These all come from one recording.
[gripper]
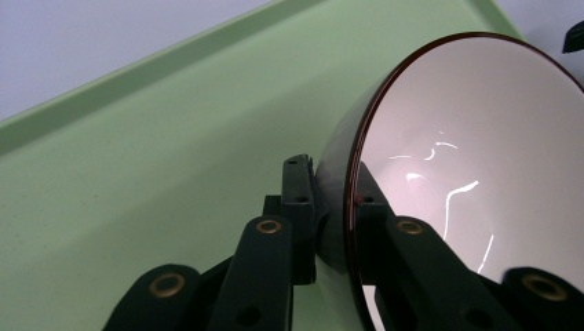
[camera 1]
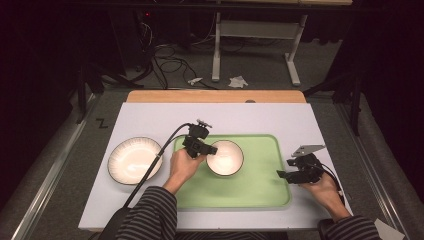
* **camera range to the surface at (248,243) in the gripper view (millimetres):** 70
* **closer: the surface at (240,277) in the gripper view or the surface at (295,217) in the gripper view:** surface at (240,277) in the gripper view
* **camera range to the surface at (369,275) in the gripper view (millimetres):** 81
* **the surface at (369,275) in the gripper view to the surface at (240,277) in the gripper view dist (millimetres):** 39
